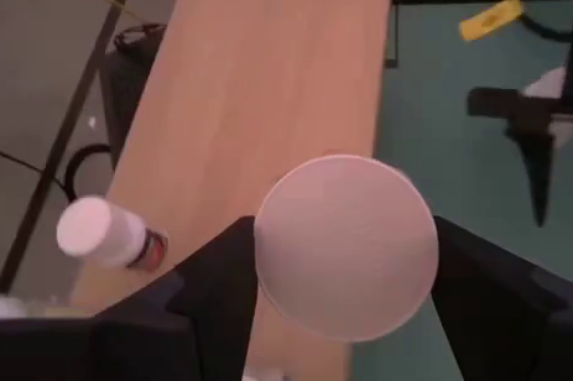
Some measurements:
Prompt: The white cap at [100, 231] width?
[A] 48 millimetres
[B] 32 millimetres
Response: B

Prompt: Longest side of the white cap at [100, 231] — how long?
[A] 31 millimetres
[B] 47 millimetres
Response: B

